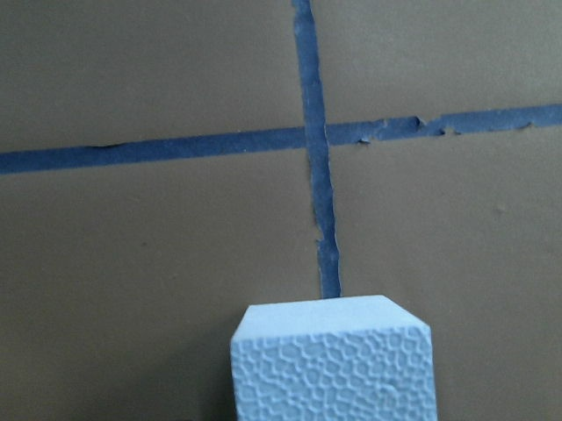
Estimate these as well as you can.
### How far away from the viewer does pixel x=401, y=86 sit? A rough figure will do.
about 19 cm

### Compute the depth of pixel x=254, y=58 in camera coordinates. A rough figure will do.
about 19 cm

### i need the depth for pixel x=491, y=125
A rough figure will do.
about 19 cm

